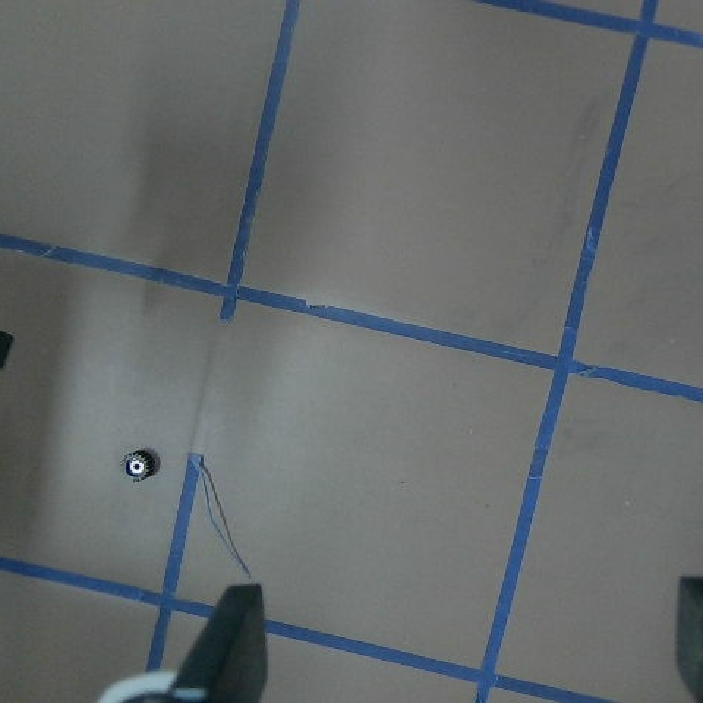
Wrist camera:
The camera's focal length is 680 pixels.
How far do I need to slide sideways to line up with the small black gear in millimeters? A rough figure will do. -> Roughly 216 mm left for the small black gear.
How far forward of the tool tip is the small black gear, along the tool axis in millimeters? A rough figure will do. -> Roughly 338 mm.
